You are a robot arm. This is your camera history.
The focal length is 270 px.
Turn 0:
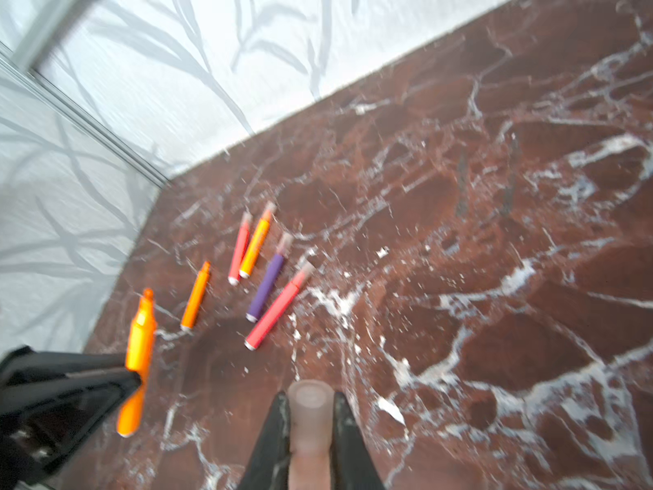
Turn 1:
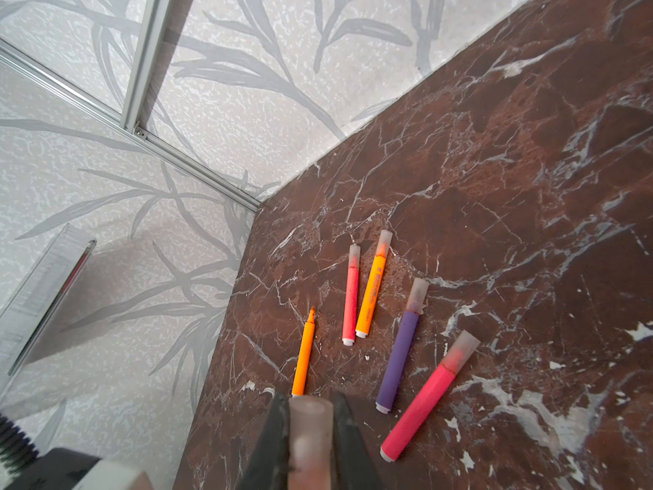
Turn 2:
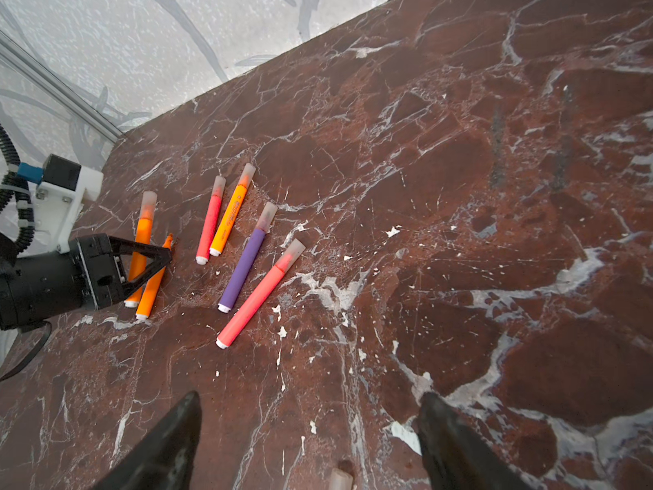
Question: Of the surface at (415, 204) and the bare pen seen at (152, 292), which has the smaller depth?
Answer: surface at (415, 204)

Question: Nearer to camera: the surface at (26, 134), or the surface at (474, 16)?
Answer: surface at (474, 16)

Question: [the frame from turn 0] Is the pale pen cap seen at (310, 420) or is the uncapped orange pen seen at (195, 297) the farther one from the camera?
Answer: uncapped orange pen

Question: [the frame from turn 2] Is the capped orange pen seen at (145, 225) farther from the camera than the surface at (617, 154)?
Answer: yes

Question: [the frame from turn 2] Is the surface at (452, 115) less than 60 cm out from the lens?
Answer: yes

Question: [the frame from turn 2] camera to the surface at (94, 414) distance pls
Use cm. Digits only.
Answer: 32.0

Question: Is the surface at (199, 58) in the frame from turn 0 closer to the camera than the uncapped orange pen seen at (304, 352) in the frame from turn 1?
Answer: no

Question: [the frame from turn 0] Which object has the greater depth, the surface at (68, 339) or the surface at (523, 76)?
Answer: surface at (68, 339)

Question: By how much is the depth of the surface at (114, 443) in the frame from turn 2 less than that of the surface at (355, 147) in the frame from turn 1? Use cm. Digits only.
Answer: 25.8

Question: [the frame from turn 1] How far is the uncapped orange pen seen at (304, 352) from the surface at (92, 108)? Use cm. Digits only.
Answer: 74.7

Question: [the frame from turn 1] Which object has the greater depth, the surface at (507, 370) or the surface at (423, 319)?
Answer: surface at (423, 319)

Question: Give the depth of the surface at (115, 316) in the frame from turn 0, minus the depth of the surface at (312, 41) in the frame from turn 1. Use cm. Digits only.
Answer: 9.9

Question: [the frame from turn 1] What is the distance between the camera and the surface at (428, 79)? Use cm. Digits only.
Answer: 46.3

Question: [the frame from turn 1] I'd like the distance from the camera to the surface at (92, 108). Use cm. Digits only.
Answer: 63.4

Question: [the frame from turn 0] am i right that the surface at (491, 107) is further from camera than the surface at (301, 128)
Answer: no

